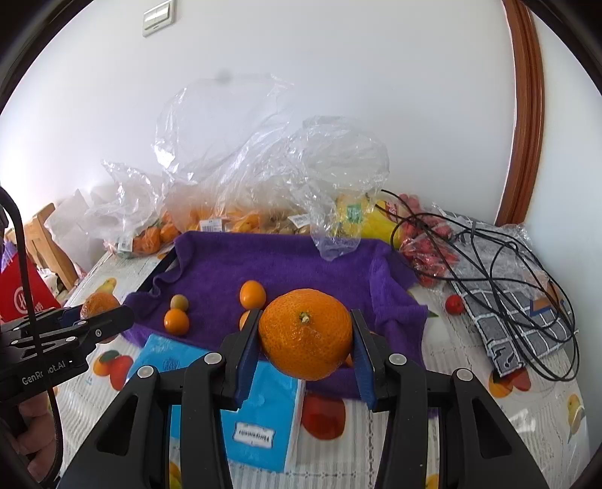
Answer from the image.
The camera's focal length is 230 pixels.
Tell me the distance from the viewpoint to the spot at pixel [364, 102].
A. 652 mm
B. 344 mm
B
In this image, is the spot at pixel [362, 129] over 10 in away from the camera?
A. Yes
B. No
B
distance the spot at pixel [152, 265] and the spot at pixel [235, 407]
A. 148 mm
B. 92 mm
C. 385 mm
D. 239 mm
C
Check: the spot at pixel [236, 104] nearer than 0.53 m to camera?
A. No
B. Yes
B
